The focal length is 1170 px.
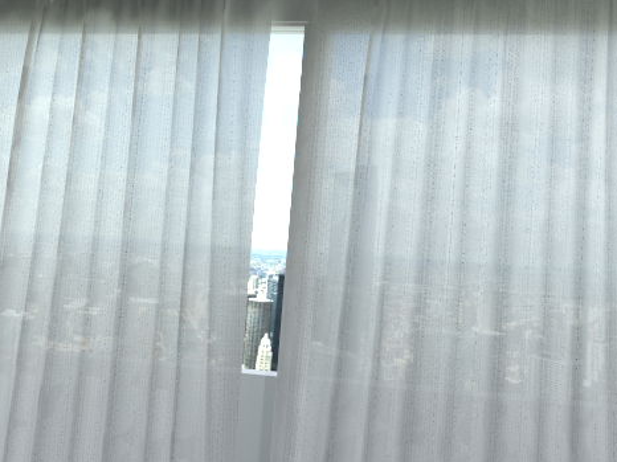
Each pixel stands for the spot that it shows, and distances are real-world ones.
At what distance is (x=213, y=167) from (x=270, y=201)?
231 mm

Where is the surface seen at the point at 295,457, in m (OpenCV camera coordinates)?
(-0.04, 0.71, 3.73)

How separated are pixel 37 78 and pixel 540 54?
1.78 meters

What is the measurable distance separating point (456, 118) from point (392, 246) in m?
0.45

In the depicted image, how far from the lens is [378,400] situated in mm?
3664

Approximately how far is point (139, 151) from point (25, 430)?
105cm

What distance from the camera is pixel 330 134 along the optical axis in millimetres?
3781

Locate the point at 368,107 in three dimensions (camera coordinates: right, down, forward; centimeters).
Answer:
(19, -39, 371)

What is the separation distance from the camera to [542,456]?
349 cm

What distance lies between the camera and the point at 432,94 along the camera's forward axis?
3.66 meters

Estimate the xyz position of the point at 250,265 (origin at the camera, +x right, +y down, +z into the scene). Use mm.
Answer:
(-196, 115, 4006)

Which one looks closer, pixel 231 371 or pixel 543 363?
pixel 543 363

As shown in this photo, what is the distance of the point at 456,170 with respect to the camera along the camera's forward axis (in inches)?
145

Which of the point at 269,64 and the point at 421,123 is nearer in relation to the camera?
the point at 421,123

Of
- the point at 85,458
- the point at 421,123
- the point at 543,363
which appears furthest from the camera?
the point at 85,458

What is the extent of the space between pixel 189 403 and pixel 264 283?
46cm

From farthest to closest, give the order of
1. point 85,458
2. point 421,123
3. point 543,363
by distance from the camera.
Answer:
point 85,458
point 421,123
point 543,363

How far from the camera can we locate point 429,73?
3.74m

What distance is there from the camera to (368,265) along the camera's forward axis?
372cm

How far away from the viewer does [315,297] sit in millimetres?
3752

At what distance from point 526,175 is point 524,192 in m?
0.05

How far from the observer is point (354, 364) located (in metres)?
3.69

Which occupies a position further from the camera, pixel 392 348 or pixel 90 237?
pixel 90 237
